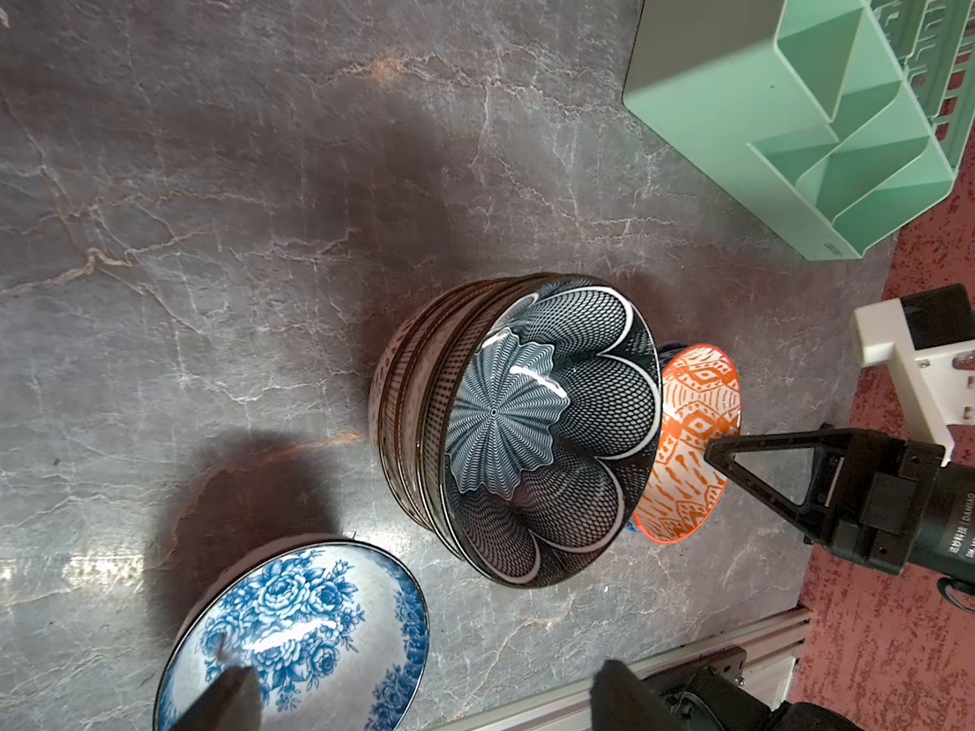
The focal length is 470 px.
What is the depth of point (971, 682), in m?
0.558
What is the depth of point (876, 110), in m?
0.325
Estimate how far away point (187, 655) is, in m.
0.195
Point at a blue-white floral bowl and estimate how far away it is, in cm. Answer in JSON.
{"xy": [295, 657], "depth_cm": 24.5}
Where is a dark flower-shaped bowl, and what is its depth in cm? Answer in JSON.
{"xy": [541, 431], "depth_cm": 23.1}
